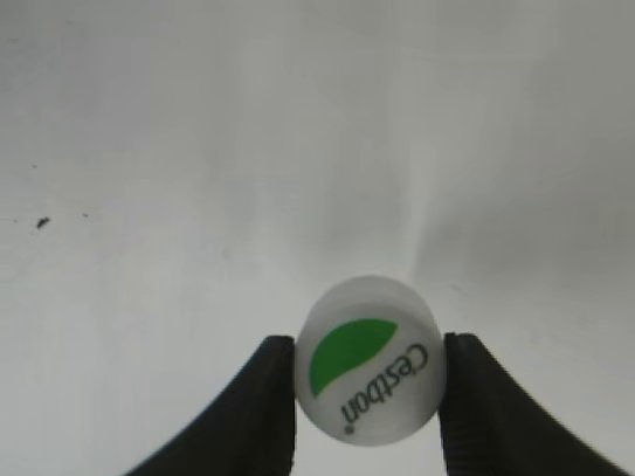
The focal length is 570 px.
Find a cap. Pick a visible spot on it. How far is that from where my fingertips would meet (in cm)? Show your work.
Where the fingertips would meet: pixel (371, 379), depth ≈ 12.1 cm
Cap: pixel (368, 357), depth ≈ 10.2 cm
Forward = object depth - fingertip depth = 10.2 - 12.1 = -1.9 cm
Right of the fingertips ≈ 0.0 cm
Down from the fingertips ≈ -0.8 cm
Distance = sqrt(forward^2 + right^2 + down^2) = sqrt((-1.9)^2 + 0.0^2 + (-0.8)^2) = 2.1 cm
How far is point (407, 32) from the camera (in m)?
0.119
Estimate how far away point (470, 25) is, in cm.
11.7
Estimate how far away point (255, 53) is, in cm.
12.4
